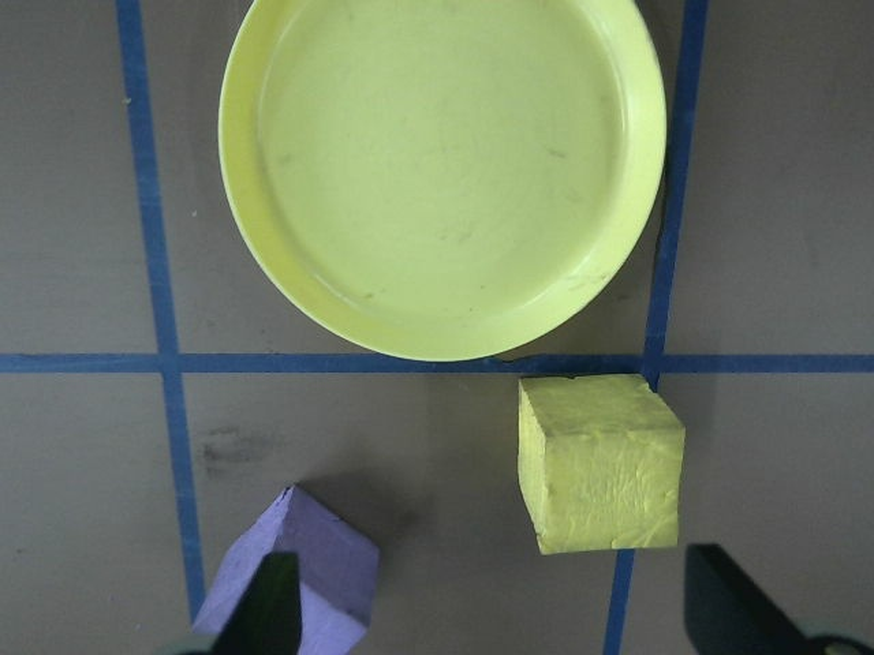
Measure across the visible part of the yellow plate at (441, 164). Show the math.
Physical size: about 18.3 cm
Edges: (224, 180), (658, 180)
Size in pixels = 658 - 224 = 434 px
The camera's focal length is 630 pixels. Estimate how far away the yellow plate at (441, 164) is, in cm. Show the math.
Depth = focal length * physical size / size in pixels = 630 * 18.3 / 434 = 26.6 cm
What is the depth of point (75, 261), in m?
0.289
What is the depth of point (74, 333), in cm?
30.0
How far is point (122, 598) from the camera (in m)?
0.349
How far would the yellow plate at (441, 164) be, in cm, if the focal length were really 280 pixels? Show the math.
Depth = focal length * physical size / size in pixels = 280 * 18.3 / 434 = 11.8 cm
